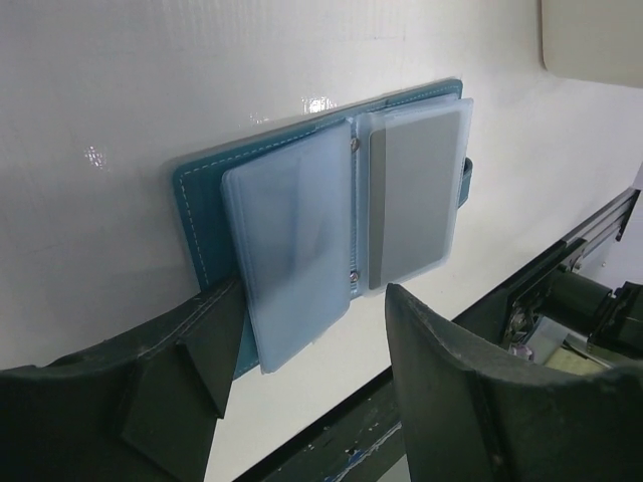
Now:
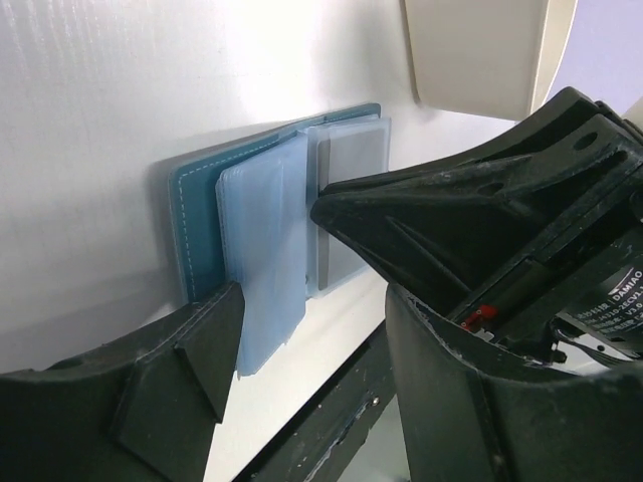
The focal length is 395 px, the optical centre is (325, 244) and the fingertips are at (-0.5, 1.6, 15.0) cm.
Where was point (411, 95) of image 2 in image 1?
[535, 58]
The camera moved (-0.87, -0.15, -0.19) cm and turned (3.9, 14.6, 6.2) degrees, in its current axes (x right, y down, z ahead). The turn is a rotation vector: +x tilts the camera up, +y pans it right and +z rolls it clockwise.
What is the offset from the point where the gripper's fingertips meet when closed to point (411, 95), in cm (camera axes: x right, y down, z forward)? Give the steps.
Match in image 1: (535, 58)
Lens distortion: small, but there's too little parallax to triangulate reliably
Depth by eye ≈ 28.1 cm
Right of the camera = (x - centre x) · depth / focal length = (411 - 325) · 28.1 / 395 = 6.1 cm
Down from the camera = (y - centre y) · depth / focal length = (95 - 244) · 28.1 / 395 = -10.6 cm
Offset = (right, down, depth) - fingertips = (6.1, -10.6, 28.1) - (-0.5, 1.6, 15.0) = (6.6, -12.2, 13.1) cm
Would closing now pinch that exact spot? no
